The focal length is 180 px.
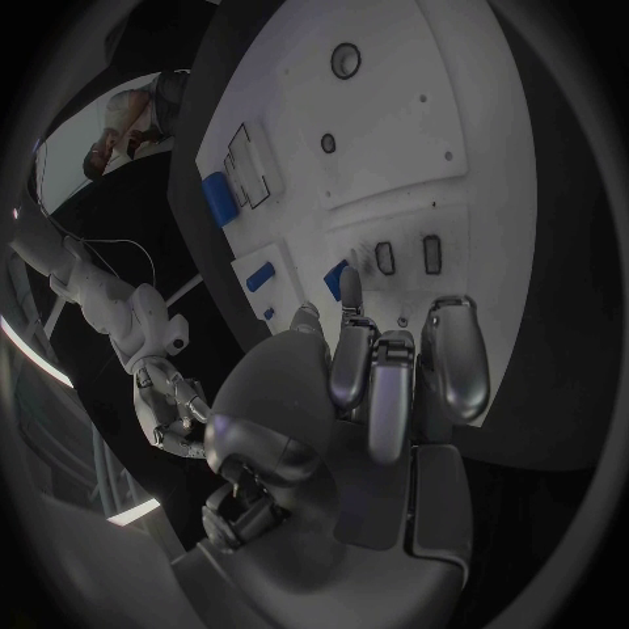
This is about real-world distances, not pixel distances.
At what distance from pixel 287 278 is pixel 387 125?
6.84 inches

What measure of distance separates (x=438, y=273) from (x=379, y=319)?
80mm

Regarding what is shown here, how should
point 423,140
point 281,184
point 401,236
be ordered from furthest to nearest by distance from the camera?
point 281,184 → point 401,236 → point 423,140

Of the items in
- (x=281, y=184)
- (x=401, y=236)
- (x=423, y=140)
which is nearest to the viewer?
(x=423, y=140)

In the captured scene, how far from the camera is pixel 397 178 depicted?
9.9cm

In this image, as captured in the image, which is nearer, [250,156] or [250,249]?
[250,156]

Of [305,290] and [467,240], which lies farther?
[305,290]

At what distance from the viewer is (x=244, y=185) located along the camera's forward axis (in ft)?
0.577

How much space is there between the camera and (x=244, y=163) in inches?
6.13

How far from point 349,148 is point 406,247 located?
71 millimetres

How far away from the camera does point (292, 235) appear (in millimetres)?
197

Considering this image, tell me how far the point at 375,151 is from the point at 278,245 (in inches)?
5.52

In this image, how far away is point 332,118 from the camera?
0.099m

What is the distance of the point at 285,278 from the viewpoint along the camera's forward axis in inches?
9.01

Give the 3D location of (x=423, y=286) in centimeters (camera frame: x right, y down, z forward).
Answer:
(8.3, -1.9, 12.6)

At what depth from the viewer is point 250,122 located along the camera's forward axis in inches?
5.16

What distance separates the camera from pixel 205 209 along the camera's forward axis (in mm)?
317

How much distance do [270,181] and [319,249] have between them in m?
0.075

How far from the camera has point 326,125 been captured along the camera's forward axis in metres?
0.104

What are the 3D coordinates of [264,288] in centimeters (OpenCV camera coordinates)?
(-8.5, -3.5, 27.6)

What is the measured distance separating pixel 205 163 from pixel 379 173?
0.288 metres

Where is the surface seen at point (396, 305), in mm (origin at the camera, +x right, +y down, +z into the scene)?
(75, -8, 163)
